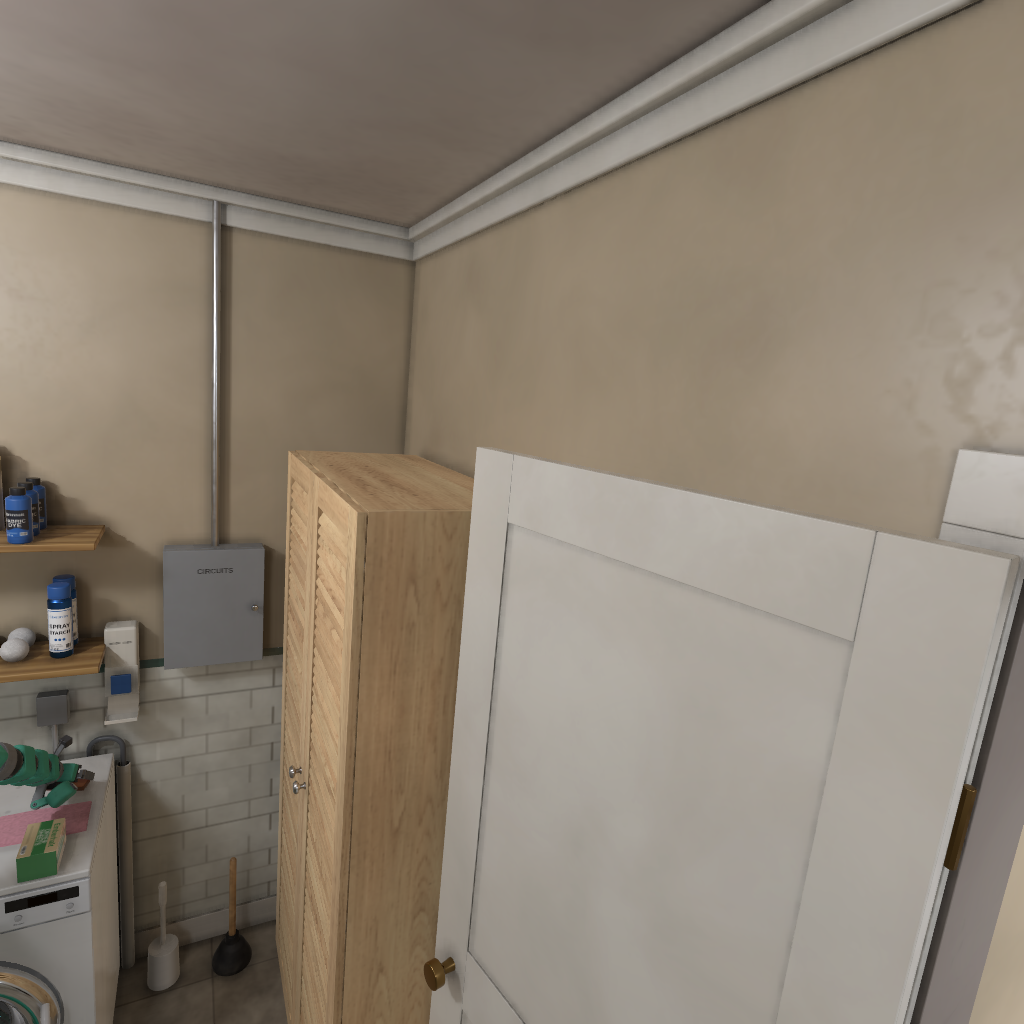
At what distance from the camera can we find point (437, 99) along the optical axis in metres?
1.166

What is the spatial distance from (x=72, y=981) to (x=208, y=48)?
86.23 inches

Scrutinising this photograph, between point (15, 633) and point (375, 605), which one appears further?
point (15, 633)

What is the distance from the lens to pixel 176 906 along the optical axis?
2.299m

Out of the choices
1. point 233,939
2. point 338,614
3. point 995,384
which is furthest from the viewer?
point 233,939

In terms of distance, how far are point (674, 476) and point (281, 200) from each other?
1.632 meters

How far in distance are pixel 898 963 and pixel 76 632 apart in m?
2.168

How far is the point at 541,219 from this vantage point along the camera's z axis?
1.411 m

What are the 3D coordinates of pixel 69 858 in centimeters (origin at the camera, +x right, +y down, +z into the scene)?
(-115.0, 90.1, 161.5)

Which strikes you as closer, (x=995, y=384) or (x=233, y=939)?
(x=995, y=384)

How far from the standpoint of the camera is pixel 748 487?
88.6 centimetres

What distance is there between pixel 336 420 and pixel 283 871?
1562 mm

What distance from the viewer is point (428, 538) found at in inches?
47.89

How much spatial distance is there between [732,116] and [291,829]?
2151 millimetres

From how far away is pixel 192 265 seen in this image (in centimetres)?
190.9

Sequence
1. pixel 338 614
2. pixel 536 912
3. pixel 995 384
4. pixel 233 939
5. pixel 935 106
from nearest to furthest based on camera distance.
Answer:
pixel 995 384, pixel 935 106, pixel 536 912, pixel 338 614, pixel 233 939

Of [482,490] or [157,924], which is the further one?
[157,924]

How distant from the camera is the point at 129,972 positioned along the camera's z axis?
220.9cm

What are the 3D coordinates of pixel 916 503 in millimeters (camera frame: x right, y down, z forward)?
(443, -9, 681)

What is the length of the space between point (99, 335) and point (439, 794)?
1.632 metres

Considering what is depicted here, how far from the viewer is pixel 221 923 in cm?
237.9

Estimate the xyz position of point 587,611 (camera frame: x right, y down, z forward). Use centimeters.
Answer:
(11.6, 15.3, 95.3)

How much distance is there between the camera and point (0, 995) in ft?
4.958
